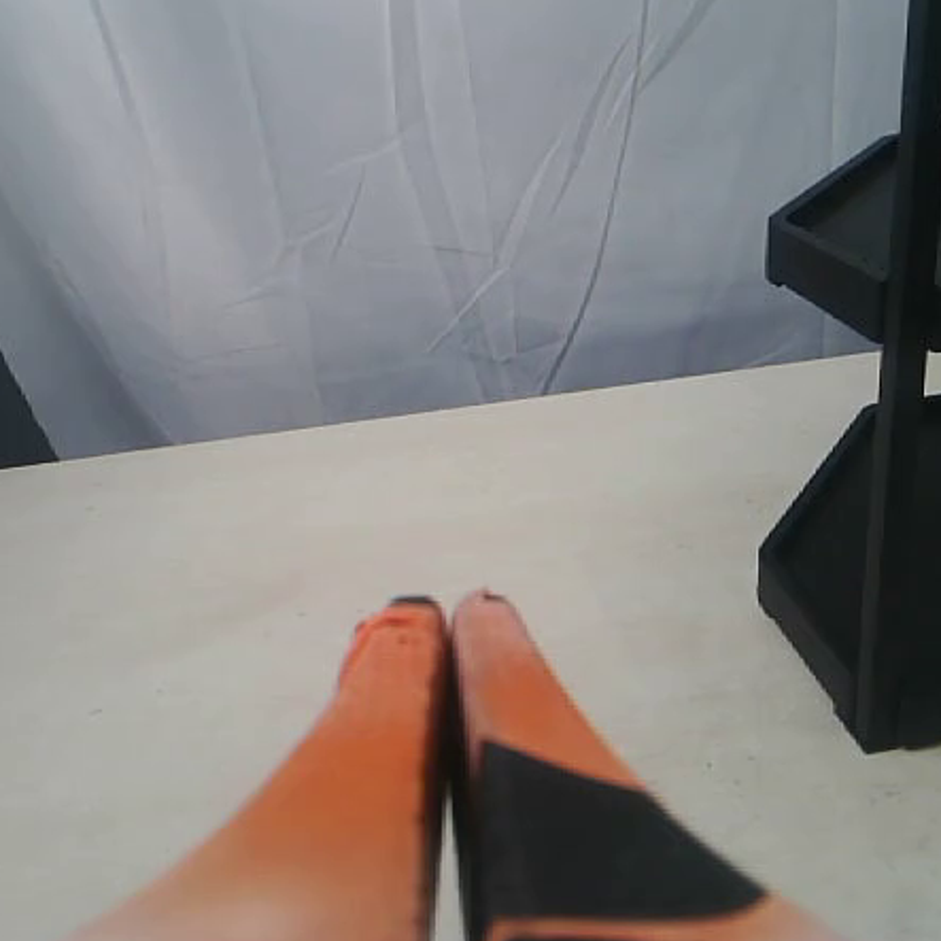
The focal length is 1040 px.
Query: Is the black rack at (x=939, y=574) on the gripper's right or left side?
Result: Right
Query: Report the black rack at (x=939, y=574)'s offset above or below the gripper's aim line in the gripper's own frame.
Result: Down by 0.160 metres
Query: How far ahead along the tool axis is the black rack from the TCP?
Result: About 0.295 metres
